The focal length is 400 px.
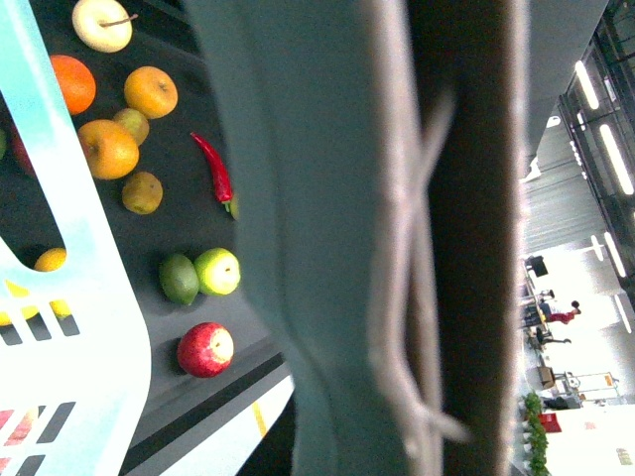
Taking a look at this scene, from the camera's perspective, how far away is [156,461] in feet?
1.55

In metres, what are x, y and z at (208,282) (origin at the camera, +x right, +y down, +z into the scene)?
(-0.178, 0.066, 0.648)

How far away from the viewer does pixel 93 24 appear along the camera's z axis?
602mm

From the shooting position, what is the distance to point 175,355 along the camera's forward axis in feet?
1.98

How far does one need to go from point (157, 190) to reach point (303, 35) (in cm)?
60.6

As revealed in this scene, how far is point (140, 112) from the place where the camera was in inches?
25.20

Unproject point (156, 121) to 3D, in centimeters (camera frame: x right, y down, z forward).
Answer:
(-29.2, -21.8, 71.3)

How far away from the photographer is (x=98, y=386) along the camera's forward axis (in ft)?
0.72

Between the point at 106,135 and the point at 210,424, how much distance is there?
42.2 cm

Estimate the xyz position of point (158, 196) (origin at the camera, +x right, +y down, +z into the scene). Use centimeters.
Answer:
(-24.8, -7.0, 61.6)

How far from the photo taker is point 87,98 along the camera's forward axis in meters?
0.54

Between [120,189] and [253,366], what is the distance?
14.99 inches

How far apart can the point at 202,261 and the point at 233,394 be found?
21.8 cm

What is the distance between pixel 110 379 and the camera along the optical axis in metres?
0.22

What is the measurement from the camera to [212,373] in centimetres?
58.4

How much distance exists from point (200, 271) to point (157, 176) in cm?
18.4

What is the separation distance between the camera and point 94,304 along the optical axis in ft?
0.70
